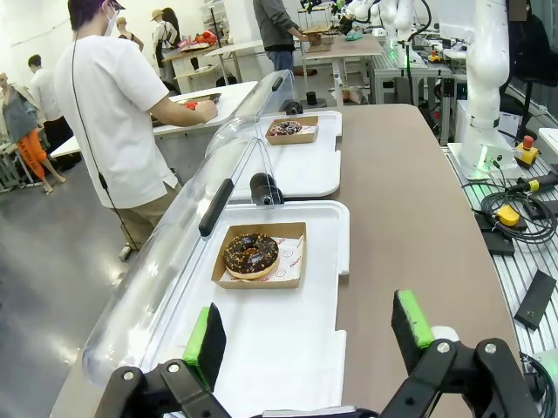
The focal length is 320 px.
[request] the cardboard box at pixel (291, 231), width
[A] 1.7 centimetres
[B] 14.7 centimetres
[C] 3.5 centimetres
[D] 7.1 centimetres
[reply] [B] 14.7 centimetres
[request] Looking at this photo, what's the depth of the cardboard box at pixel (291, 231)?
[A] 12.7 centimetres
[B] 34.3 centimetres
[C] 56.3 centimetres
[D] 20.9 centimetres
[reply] [C] 56.3 centimetres
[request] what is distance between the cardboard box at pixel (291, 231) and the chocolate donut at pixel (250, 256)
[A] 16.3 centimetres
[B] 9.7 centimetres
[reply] [B] 9.7 centimetres
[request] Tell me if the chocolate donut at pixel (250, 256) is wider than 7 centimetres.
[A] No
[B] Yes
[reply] [B] Yes
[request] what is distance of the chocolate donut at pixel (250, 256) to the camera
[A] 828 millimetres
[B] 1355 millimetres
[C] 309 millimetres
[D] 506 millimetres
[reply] [D] 506 millimetres
